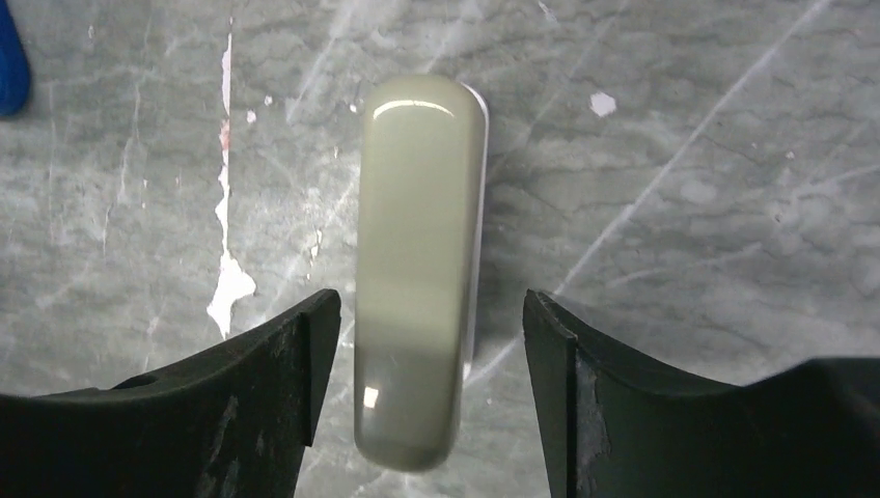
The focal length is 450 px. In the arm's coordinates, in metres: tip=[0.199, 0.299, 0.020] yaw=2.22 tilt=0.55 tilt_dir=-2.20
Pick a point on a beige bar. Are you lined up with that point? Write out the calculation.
Beige bar: pixel (420, 208)
Where the gripper would land: (430, 303)
Gap right in the image ≈ 0.005 m (as if seen from straight overhead; perspective puts the point's pixel left of the landing spot)
Gap up in the image ≈ 0.041 m
Image right, in the arm's axes = (cos(yaw), sin(yaw)) = (cos(2.22), sin(2.22)) = (-0.605, 0.797)
Image up, in the arm's axes = (-sin(yaw), cos(yaw)) = (-0.797, -0.605)
Move = gap right × image right + gap up × image up = 0.005 × (-0.605, 0.797) + 0.041 × (-0.797, -0.605) = (-0.036, -0.021) m
Target = tip + move = (0.199, 0.299) + (-0.036, -0.021) = (0.163, 0.278) m
Distance to move = √((-0.036)² + (-0.021)²) = 0.042 m
Lined up (within 0.02 m)? 0.042 ≥ 0.02, so no
